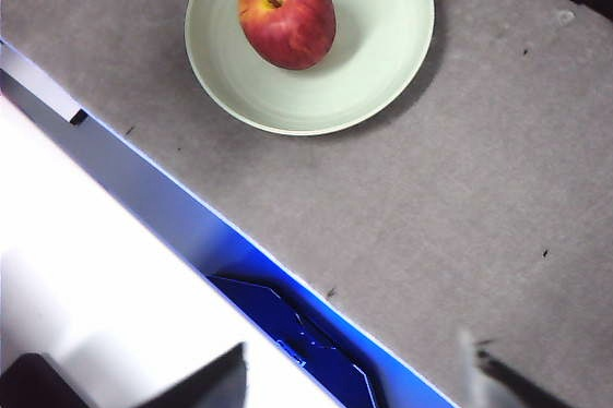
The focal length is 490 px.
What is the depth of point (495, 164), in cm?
38.3
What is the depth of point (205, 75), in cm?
39.2
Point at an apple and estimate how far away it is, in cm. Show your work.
Pixel: (290, 33)
Edges: (246, 34), (333, 34)
Span in the image = 333 - 246 = 87 px
Real span ~ 6.4 cm
Distance = focal length * real span / span in the image = 490 * 6.4 / 87 = 36.0 cm
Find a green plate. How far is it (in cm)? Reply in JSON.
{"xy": [377, 54], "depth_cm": 40.2}
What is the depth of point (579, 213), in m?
0.37
